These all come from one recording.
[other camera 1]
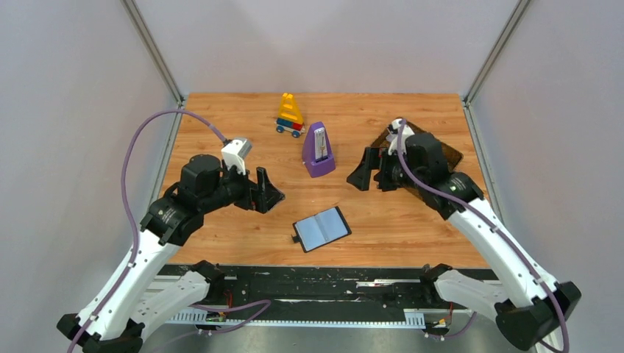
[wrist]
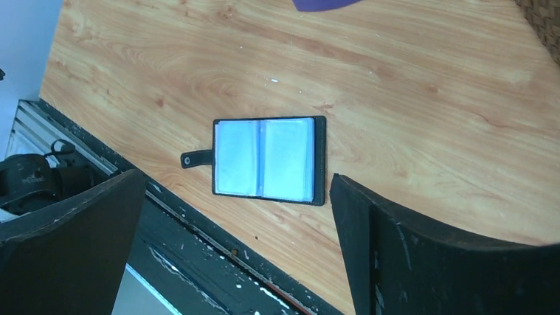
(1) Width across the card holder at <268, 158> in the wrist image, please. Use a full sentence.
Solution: From the image, the width of the card holder at <268, 158> in the wrist image is estimated at 10.1 centimeters.
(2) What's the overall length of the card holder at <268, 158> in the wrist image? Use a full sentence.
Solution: In real life, the card holder at <268, 158> in the wrist image is about 18.7 centimeters long.
